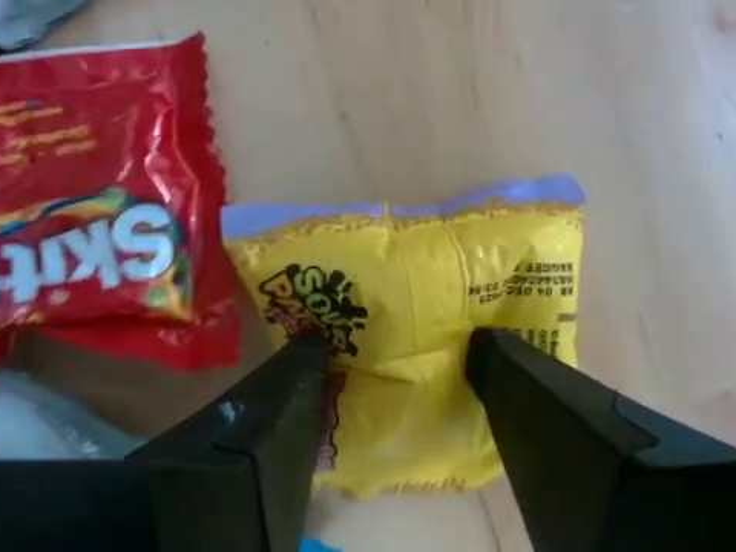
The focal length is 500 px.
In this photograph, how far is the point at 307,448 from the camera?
0.282 ft

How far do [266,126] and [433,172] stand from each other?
0.038 m

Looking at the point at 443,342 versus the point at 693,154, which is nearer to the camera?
the point at 443,342

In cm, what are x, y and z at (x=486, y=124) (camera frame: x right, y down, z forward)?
(2.7, -3.4, 11.3)

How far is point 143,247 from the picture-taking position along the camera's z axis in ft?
0.303

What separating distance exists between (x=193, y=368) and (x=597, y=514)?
0.073 metres

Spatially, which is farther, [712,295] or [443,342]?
[712,295]

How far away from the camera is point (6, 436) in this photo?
88 millimetres

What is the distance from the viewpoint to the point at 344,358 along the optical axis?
0.097 metres

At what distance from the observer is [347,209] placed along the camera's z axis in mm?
101

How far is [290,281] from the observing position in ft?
0.305

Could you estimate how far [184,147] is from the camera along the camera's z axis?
0.324ft

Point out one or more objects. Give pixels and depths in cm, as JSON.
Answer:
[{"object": "yellow pack", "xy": [414, 331], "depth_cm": 9.4}]

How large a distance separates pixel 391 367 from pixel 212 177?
2.07 inches

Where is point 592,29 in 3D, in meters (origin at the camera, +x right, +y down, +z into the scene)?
(0.052, -0.057, 0.115)

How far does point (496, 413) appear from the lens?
9.7 cm

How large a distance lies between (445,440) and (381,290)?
0.035 meters

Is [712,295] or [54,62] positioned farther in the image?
[712,295]
